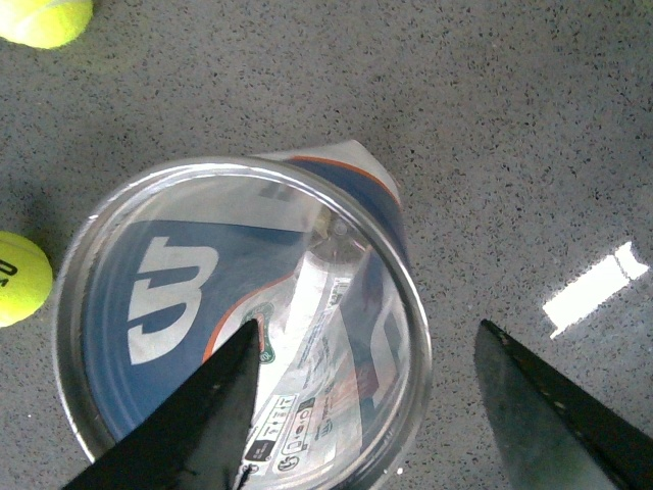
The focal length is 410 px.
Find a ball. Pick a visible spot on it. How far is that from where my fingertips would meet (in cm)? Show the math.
Where the fingertips would meet: pixel (361, 336), depth ≈ 10.2 cm
Ball: pixel (26, 271), depth ≈ 27.1 cm
Forward = object depth - fingertip depth = 27.1 - 10.2 = 16.9 cm
Right of the fingertips ≈ -21.1 cm
Down from the fingertips ≈ -0.8 cm
Straight-line distance = sqrt(forward^2 + right^2 + down^2) = sqrt(16.9^2 + (-21.1)^2 + (-0.8)^2) = 27.0 cm
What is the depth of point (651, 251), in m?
0.261
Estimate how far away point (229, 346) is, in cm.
8.6
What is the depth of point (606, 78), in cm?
24.8
